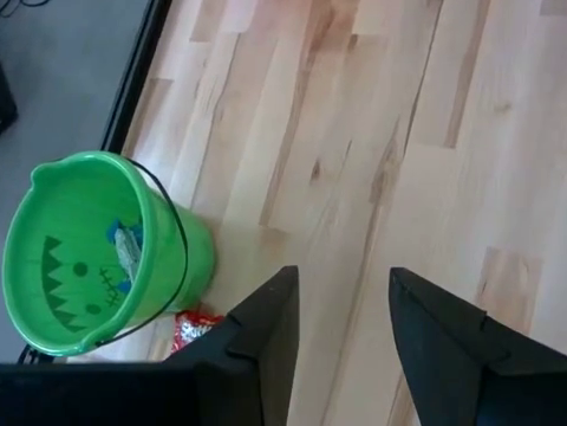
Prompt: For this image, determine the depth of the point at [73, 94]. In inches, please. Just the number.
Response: 77.1

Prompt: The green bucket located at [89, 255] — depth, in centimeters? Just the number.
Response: 41.1

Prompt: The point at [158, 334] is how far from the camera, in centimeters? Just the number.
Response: 43.3

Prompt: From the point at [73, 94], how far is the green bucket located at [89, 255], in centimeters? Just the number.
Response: 186.6

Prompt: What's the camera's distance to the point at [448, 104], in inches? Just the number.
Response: 13.7

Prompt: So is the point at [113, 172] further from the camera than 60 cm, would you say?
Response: Nope

